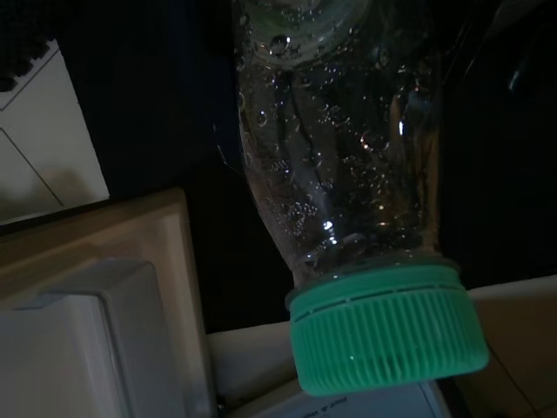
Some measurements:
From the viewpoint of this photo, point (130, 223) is 19.5 inches away.
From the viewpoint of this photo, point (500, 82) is 23.5 inches away.
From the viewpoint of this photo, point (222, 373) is 31.2 inches away.
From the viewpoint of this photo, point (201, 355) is 28.3 inches away.
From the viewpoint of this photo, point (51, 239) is 13.7 inches away.
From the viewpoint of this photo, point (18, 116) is 30.4 inches away.
